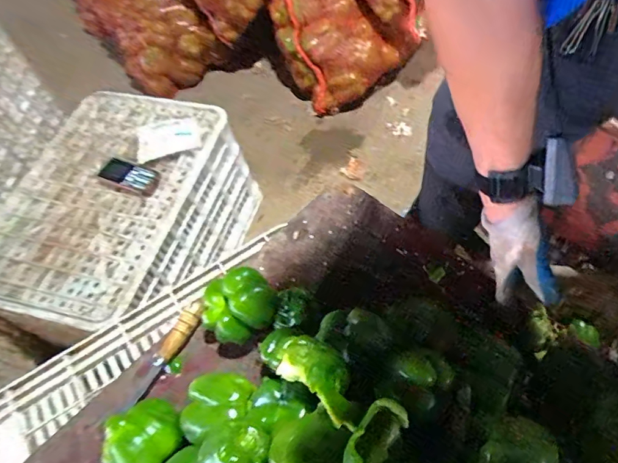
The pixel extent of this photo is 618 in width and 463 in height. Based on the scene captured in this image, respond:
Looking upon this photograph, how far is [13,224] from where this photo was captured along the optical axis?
2.961 ft

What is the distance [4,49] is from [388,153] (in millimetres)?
866

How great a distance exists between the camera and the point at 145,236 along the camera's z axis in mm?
834

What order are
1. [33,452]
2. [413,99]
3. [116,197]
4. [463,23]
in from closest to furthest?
[463,23] < [33,452] < [116,197] < [413,99]

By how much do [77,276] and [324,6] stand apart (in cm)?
83.7

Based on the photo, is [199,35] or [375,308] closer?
[375,308]

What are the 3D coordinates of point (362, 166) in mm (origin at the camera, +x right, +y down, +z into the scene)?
(146, -172, 1181)

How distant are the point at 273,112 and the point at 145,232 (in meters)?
0.60

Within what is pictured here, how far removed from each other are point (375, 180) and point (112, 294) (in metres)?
0.67

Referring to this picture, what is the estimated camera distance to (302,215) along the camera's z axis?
2.288 feet

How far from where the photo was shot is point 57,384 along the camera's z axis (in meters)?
0.64

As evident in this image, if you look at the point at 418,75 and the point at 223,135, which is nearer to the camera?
the point at 223,135

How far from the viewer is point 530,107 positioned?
0.39 meters

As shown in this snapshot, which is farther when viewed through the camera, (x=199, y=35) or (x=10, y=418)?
(x=199, y=35)

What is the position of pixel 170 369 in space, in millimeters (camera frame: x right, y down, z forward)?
(-178, 181, 599)

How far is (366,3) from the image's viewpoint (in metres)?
1.15

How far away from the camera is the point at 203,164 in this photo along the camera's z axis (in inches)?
35.91

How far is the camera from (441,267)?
61.5 centimetres

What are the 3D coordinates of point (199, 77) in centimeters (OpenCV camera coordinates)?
(-33.0, -47.9, 146.4)

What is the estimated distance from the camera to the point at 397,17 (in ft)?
3.98

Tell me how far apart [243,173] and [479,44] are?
76.5 cm

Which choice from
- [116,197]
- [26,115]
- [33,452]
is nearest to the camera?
[33,452]

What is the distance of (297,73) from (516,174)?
3.125 ft
